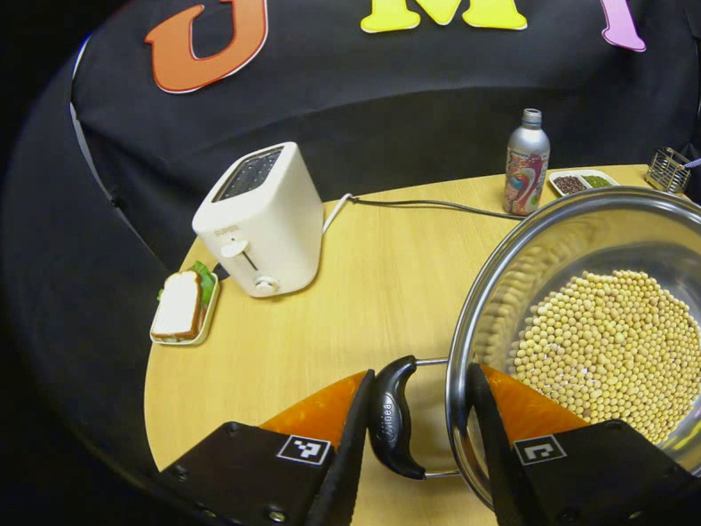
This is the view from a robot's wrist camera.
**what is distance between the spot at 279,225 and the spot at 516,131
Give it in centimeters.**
roughly 33.0 centimeters

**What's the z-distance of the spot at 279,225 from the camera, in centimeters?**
roughly 32.1 centimeters

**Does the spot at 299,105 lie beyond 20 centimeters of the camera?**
yes

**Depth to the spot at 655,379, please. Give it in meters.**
roughly 0.090 meters

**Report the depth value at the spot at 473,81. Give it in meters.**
roughly 0.401 meters

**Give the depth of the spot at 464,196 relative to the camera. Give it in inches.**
roughly 17.6 inches

